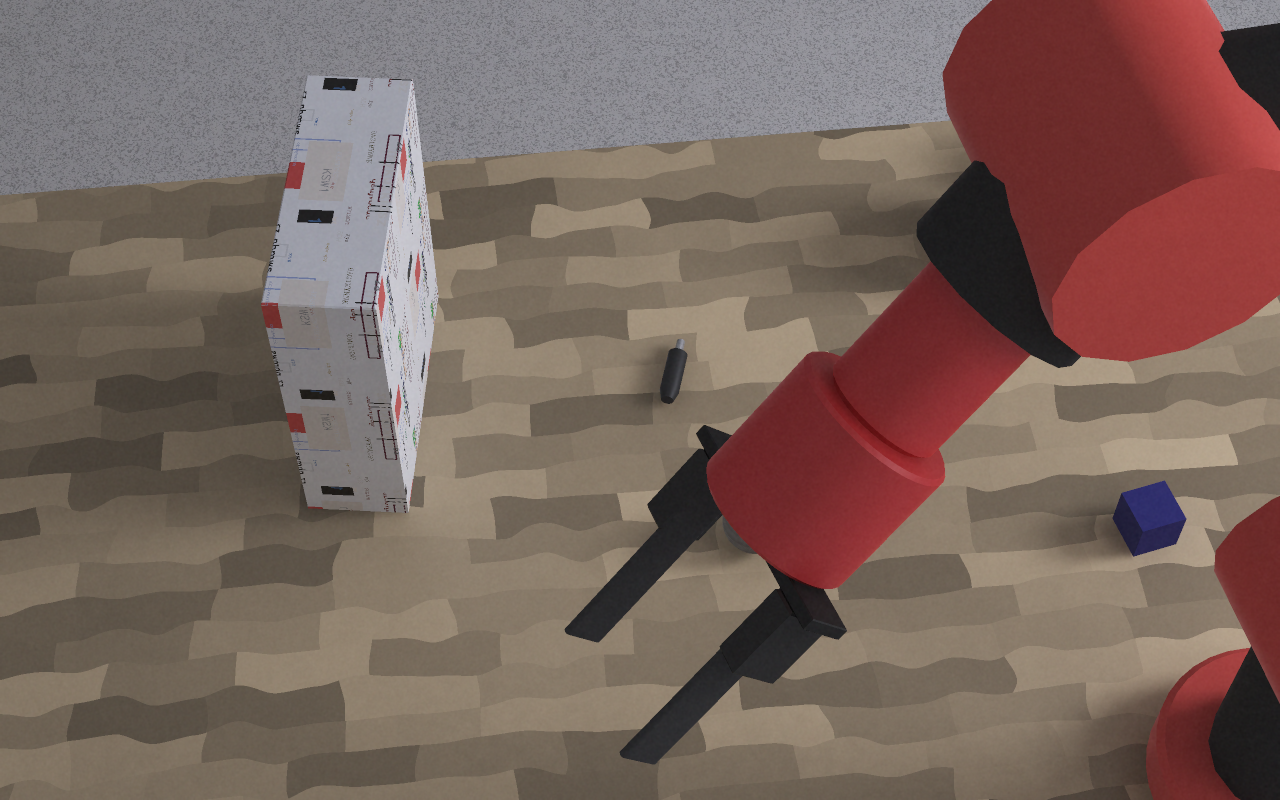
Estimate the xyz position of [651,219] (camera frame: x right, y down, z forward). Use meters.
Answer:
(0.008, -0.121, 1.379)

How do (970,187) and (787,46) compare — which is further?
(787,46)

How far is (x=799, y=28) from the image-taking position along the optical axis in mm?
2393

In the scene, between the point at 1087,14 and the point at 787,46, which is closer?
the point at 1087,14

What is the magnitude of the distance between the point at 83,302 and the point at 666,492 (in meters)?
0.624

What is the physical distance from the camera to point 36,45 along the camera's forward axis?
7.771 ft

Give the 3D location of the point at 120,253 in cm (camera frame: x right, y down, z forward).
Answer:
(-34.2, -9.7, 135.9)

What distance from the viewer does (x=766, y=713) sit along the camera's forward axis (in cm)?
116.8

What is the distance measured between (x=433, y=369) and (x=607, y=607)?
47.0 centimetres

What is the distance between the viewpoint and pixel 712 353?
131.5 cm

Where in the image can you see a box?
[353, 293]

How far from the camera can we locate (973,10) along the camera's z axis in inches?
94.95

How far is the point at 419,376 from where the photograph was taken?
4.147 feet

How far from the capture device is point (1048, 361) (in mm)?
742

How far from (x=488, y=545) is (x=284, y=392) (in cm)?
16.4

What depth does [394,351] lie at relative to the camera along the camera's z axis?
1153mm

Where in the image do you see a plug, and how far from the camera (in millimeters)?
(673,372), 1291 millimeters

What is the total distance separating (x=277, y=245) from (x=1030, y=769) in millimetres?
505

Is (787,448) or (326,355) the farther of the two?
(326,355)
